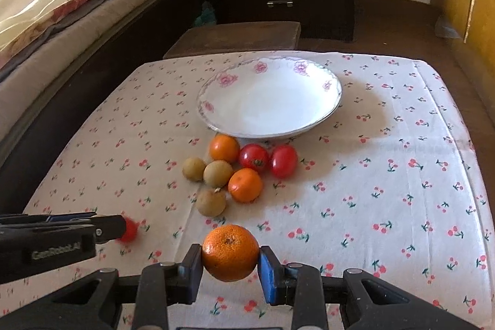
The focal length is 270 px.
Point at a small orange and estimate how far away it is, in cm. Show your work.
Location: (229, 248)
Edges: (230, 224), (230, 281)
Size in the image = 281 − 224 = 57 px
Physical size ≈ 3.0 cm
Distance from the camera = focal length × physical size / size in the image = 270 × 3.0 / 57 = 14.2 cm
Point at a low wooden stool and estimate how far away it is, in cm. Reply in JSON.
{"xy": [245, 36], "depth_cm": 50.5}
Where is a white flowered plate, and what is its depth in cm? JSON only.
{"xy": [270, 97], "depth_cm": 35.5}
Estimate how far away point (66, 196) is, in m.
0.324
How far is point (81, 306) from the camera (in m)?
0.062
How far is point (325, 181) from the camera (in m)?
0.265
